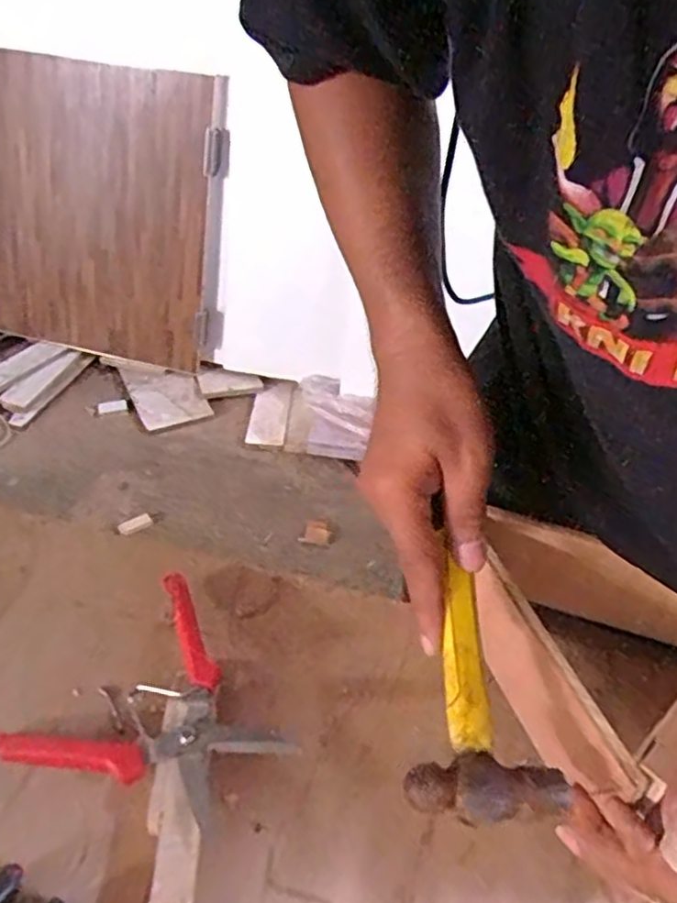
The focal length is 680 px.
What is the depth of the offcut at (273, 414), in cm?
182.0
